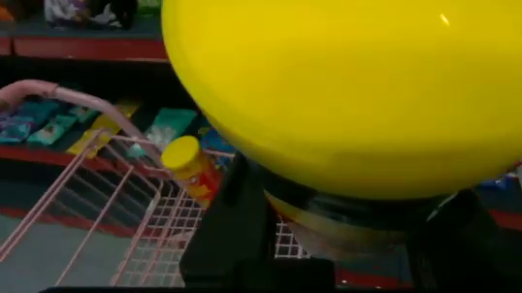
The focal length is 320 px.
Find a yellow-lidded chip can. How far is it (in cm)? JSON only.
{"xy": [186, 160], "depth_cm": 55.5}
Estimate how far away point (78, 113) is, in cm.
111.8
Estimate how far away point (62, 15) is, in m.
0.683
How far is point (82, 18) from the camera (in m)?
0.665
